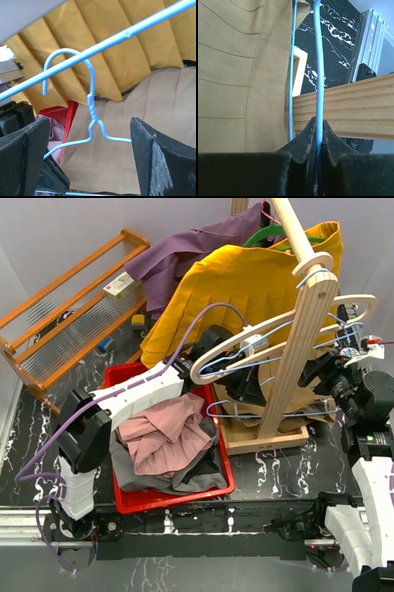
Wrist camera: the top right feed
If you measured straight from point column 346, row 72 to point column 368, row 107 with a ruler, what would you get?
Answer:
around 325 millimeters
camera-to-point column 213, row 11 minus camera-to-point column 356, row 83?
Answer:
around 90 millimeters
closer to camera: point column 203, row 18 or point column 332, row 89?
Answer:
point column 332, row 89
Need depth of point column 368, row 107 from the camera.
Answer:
around 128 millimeters
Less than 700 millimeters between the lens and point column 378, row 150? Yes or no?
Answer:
yes
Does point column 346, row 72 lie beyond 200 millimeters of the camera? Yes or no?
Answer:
yes
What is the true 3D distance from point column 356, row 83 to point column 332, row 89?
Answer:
around 32 millimeters
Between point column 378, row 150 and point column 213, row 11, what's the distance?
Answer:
around 482 millimeters
